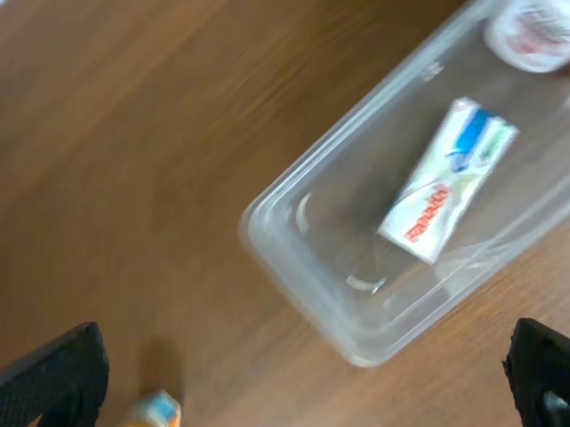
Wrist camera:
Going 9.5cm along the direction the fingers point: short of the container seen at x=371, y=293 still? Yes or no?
Yes

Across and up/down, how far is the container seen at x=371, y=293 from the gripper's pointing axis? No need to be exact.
5cm to the right and 16cm down

